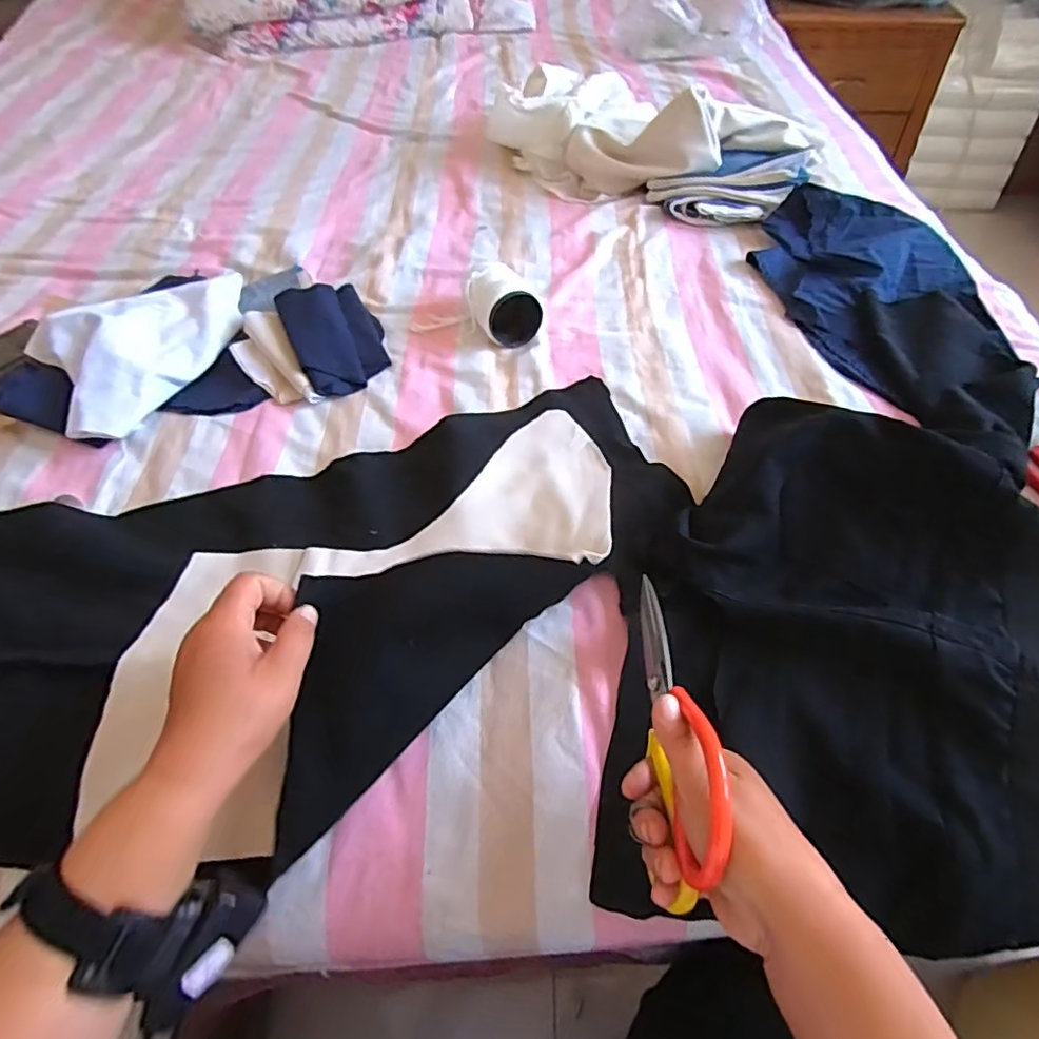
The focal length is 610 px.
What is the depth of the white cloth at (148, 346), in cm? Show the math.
Edges: (27, 356), (239, 309)
Physical size ≈ 22.4 cm
Size in pixels = √((239 - 27)² + (356 - 309)²) = 217 px
Distance = focal length × physical size / size in pixels = 610 × 22.4 / 217 = 63.0 cm
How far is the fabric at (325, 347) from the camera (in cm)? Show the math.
Edges: (313, 284), (361, 389)
Physical size ≈ 12.4 cm
Size in pixels = √((361 - 313)² + (389 - 284)²) = 115 px
Distance = focal length × physical size / size in pixels = 610 × 12.4 / 115 = 65.8 cm
